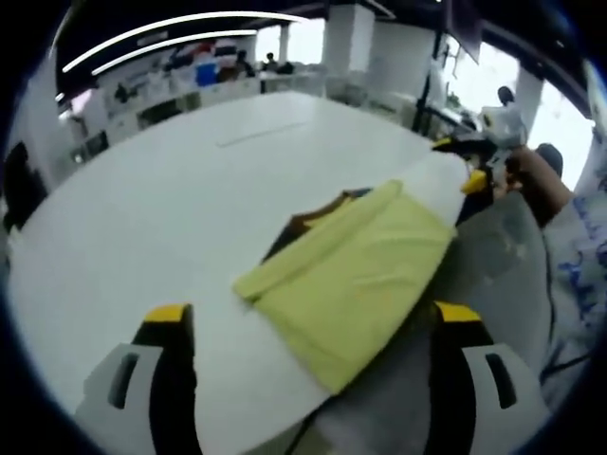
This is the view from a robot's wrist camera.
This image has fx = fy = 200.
How far are pixel [394, 88] and pixel [173, 312] from each other (cm)? Roughly is fine.
508
How far are pixel [268, 96] and pixel [404, 194] from each other (cm)? Roughly is fine.
103
How far are pixel [212, 182] and pixel [241, 347] from each other (cm)? Roughly is fine.
32
What distance is pixel [268, 96] from the camera at (cm)? Roughly is fine.
101
the depth at pixel [394, 88] (cm)? Roughly is fine.
358
